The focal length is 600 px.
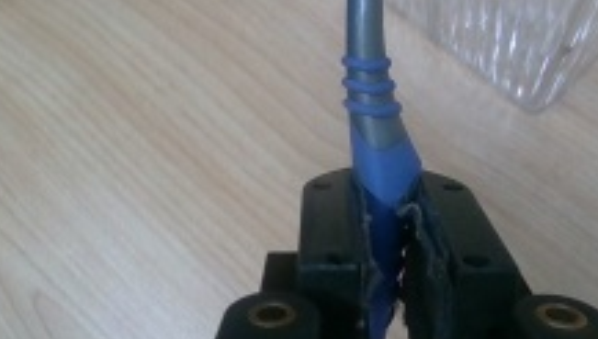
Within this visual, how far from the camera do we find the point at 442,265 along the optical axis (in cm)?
8.1

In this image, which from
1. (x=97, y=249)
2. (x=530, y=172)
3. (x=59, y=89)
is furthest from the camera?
(x=59, y=89)

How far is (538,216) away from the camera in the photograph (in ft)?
0.650

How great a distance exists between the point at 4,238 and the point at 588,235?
218 millimetres

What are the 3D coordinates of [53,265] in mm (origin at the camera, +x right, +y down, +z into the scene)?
(-94, 37, 231)

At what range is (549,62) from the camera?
6.75 inches

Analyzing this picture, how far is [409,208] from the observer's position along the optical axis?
0.100m

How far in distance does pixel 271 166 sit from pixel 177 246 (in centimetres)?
4.6

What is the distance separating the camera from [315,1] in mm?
242

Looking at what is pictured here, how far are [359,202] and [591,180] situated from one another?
0.442 feet

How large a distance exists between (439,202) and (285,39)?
0.524ft

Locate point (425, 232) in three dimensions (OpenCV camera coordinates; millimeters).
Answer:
(20, 10, 91)

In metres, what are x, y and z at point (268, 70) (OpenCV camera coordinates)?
(-0.012, -0.039, 0.237)

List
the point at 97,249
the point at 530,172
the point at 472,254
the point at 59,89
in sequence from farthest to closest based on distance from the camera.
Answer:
the point at 59,89 > the point at 97,249 > the point at 530,172 > the point at 472,254

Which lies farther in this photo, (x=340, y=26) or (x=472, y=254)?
(x=340, y=26)

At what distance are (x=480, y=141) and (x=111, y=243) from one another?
0.466ft

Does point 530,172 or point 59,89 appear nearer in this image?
point 530,172

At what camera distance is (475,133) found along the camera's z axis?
0.212 meters

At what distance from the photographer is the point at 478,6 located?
17.7 cm

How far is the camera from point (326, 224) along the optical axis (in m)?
0.088

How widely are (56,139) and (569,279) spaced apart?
20.2cm

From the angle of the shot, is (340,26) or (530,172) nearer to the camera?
(530,172)

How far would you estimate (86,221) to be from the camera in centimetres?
23.4
